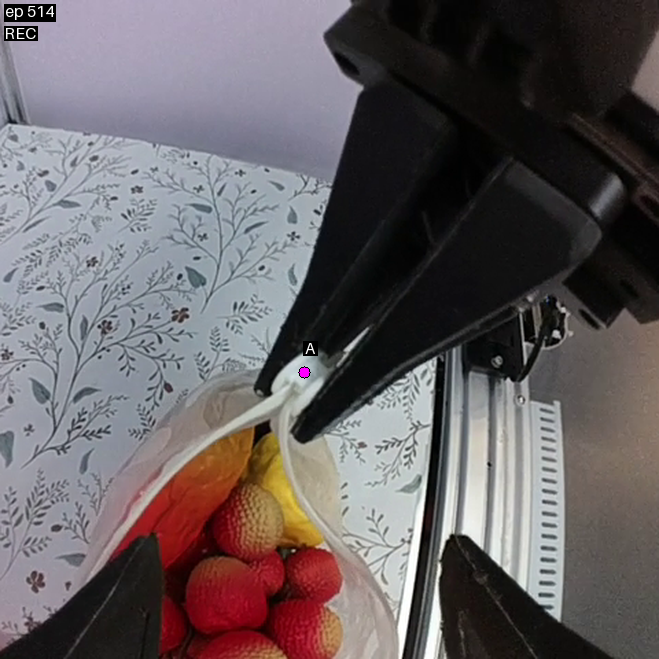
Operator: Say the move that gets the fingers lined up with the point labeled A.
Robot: 0 millimetres to the right, 32 millimetres up
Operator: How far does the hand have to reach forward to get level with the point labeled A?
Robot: roughly 27 millimetres
